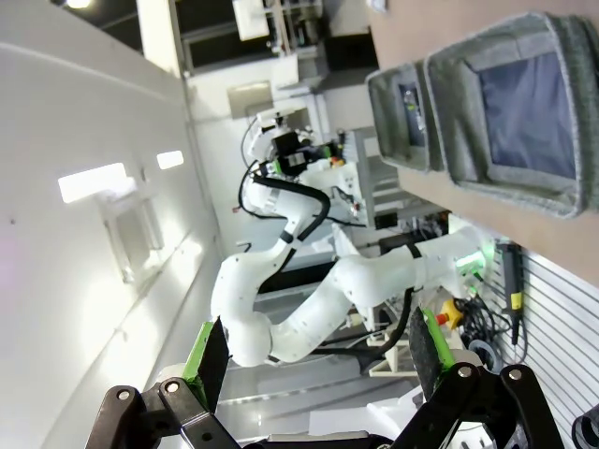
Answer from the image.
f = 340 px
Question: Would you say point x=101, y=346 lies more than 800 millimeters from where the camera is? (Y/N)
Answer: Y

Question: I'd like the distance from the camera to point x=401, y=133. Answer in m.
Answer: Maybe 0.847 meters.

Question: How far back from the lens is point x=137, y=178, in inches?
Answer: Somewhere near 120.8 inches.

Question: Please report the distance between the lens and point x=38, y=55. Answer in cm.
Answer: 157.2 centimeters from the camera.

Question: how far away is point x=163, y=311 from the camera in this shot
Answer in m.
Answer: Maybe 3.004 meters.

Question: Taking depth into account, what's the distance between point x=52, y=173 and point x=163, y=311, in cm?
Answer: Around 169.5 centimeters, point to point.

